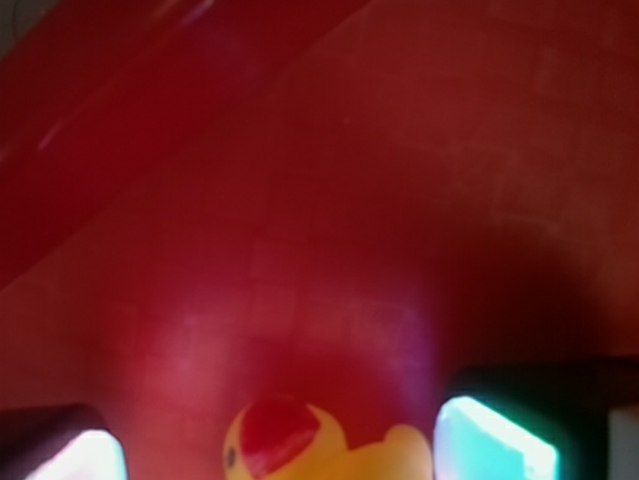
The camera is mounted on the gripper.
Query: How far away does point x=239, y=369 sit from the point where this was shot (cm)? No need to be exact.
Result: Approximately 8cm
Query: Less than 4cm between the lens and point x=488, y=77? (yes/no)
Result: No
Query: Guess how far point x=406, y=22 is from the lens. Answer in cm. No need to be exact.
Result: Approximately 8cm
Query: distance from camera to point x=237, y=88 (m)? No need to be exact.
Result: Approximately 0.08m
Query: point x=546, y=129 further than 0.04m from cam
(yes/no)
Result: Yes
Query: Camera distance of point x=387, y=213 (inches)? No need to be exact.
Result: Approximately 3in
